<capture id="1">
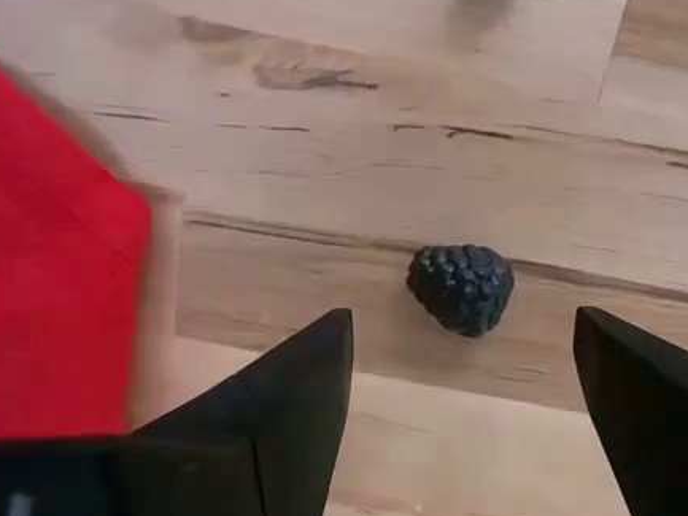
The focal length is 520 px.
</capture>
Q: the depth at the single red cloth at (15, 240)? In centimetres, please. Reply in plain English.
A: 12.2 centimeters from the camera.
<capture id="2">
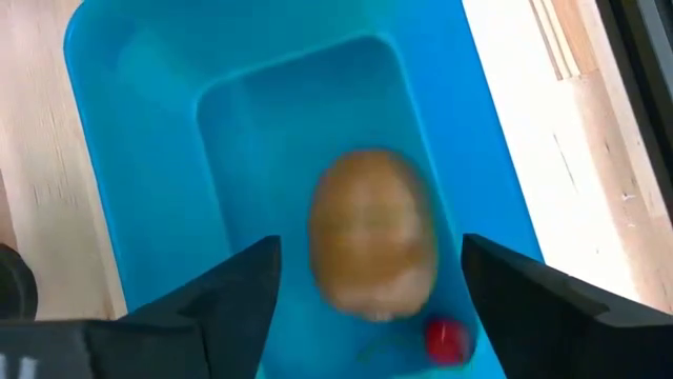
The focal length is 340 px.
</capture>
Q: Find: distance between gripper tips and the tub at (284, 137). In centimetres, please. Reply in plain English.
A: 8.7 centimeters.
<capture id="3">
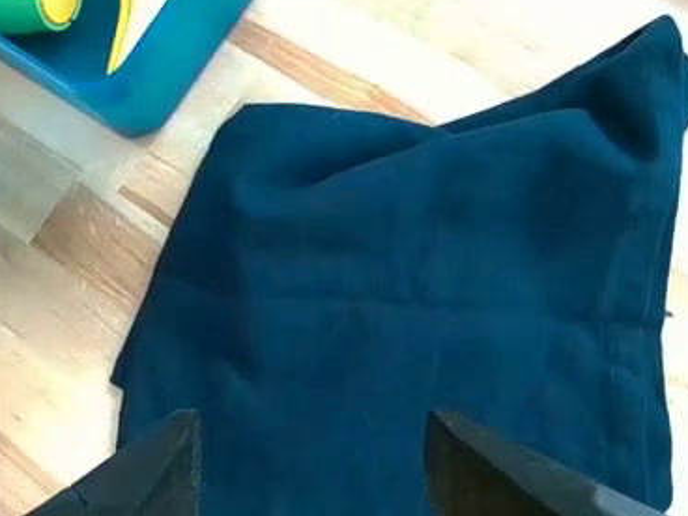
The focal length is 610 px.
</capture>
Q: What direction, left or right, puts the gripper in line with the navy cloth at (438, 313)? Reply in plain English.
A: My answer: right.
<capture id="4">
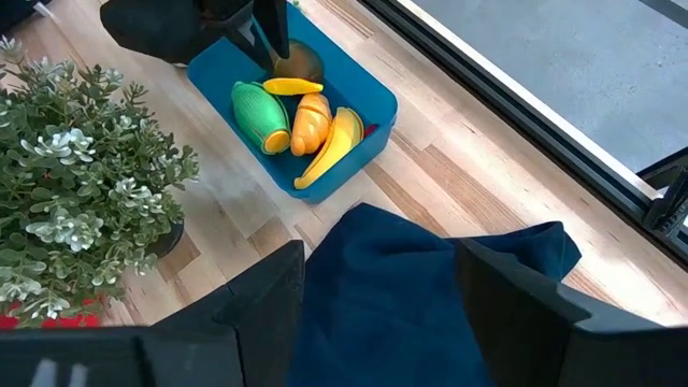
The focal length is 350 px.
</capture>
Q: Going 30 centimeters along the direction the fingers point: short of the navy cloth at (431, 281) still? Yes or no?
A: No.
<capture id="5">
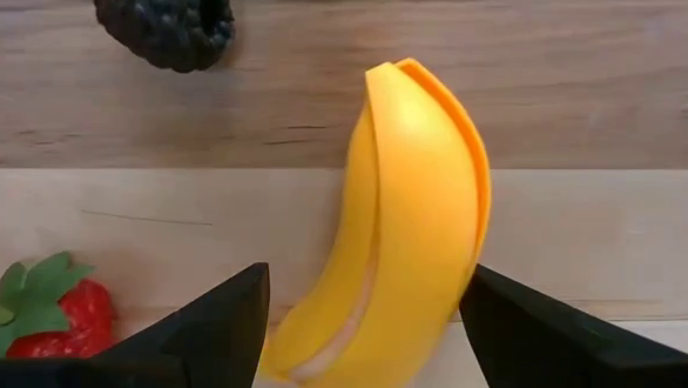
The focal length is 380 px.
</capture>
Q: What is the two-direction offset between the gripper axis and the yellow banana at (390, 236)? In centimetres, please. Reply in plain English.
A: Move the gripper 0.2 centimeters to the right and 2.2 centimeters up.
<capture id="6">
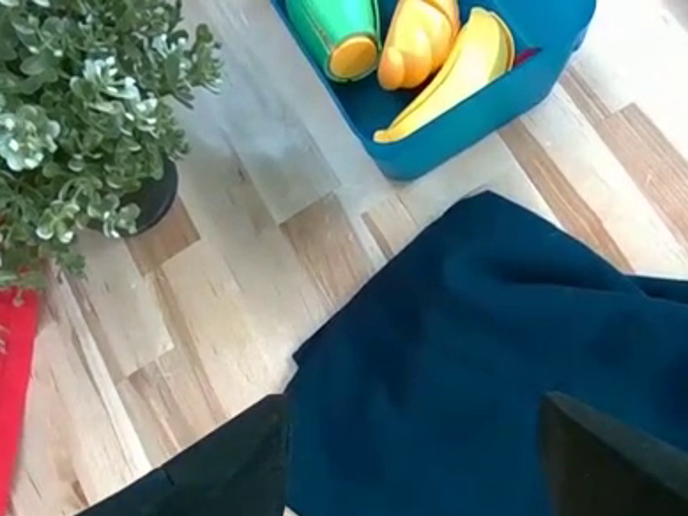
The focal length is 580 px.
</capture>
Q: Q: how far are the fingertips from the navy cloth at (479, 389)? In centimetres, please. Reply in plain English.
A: The navy cloth at (479, 389) is 18.7 centimeters away.
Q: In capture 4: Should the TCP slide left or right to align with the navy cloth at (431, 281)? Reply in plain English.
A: Right!
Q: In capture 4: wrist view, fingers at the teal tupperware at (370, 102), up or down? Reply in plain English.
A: Shift up, then it points at the teal tupperware at (370, 102).
